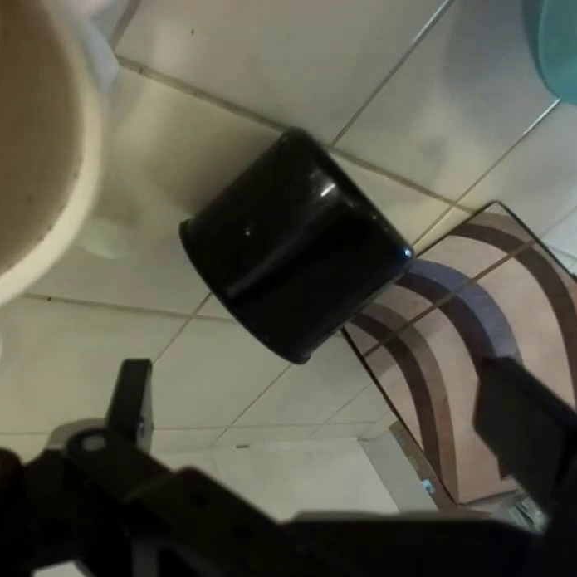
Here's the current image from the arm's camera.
Question: Does the small black pot stretch wider than 1 in?
Answer: Yep.

